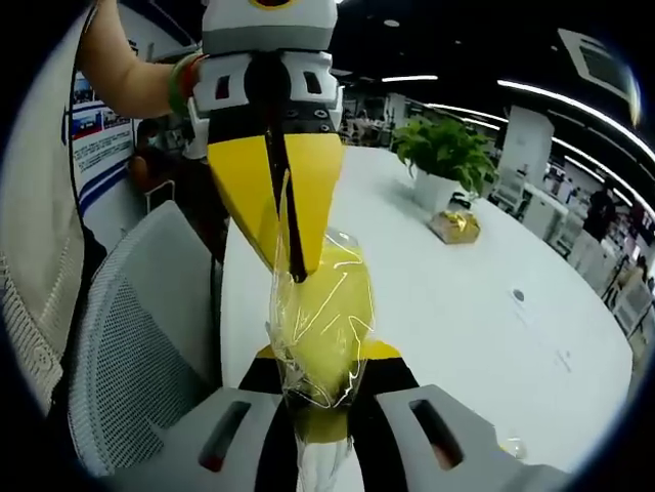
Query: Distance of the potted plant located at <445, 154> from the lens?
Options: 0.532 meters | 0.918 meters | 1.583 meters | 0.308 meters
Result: 0.532 meters
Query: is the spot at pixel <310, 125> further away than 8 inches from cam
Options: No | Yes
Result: No
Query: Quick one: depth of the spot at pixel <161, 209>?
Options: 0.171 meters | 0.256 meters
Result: 0.256 meters
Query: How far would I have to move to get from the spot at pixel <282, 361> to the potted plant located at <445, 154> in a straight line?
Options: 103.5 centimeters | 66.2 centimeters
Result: 66.2 centimeters
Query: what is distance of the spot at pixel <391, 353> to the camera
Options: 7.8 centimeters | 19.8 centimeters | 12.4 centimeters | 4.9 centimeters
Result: 7.8 centimeters
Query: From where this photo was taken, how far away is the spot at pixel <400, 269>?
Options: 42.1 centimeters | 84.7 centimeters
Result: 42.1 centimeters
